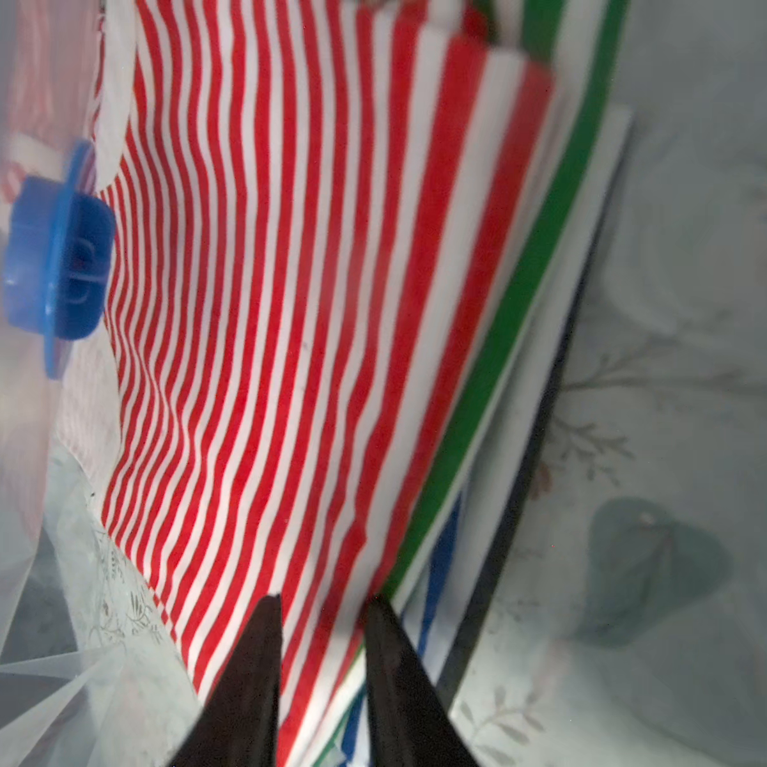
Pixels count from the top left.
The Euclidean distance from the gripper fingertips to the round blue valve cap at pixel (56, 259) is 9.3 cm.
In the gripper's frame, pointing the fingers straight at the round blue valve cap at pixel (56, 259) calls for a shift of 5.7 cm left and 6.8 cm up.
